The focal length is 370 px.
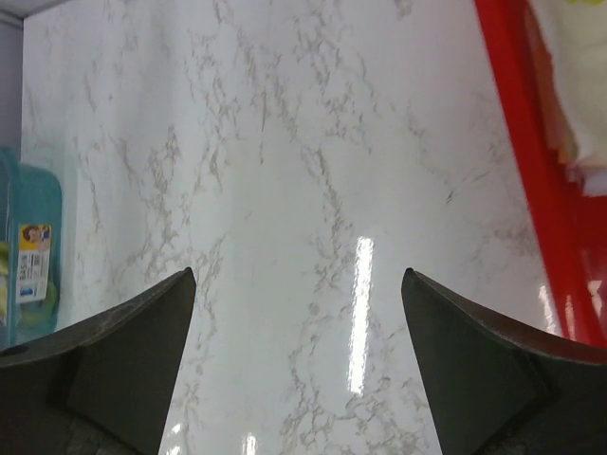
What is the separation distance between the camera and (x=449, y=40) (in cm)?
31.4

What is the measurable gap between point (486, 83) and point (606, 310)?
0.626ft

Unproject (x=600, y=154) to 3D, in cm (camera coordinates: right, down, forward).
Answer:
(18.0, -4.5, 22.1)

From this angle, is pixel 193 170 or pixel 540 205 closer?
pixel 540 205

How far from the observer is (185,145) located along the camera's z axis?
0.48 metres

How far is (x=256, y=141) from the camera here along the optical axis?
0.42 metres

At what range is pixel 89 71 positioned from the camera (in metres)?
0.59

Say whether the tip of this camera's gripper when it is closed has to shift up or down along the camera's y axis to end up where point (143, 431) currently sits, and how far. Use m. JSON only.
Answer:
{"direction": "down", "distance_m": 0.036}

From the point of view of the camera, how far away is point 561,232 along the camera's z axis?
21.2cm

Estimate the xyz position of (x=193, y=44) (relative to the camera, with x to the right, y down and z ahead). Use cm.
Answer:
(-13.9, -23.6, 47.0)

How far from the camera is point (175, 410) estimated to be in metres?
0.50

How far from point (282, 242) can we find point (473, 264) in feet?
0.63

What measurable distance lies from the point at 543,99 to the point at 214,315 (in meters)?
0.40

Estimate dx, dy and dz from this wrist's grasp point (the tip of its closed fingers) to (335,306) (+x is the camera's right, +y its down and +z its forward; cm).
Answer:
(3.6, 5.8, 22.4)

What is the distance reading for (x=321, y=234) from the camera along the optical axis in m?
0.38

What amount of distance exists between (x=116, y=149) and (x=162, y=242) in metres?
0.17

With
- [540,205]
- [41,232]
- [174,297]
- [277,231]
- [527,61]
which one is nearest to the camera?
[174,297]

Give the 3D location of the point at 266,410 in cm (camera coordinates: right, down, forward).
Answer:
(-4.1, 20.8, 42.0)

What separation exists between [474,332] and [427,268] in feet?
0.81

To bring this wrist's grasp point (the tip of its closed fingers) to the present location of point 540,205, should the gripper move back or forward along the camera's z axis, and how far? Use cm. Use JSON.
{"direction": "forward", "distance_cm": 6.7}

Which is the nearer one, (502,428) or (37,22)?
(502,428)

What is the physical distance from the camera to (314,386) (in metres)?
0.39

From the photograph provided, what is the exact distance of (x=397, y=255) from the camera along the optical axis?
339 millimetres

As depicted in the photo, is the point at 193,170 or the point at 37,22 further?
the point at 37,22

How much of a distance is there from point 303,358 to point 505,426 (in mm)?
334

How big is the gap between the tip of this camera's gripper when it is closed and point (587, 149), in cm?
20.1

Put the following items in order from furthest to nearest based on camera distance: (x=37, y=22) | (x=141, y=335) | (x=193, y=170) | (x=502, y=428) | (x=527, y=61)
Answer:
1. (x=37, y=22)
2. (x=193, y=170)
3. (x=527, y=61)
4. (x=141, y=335)
5. (x=502, y=428)
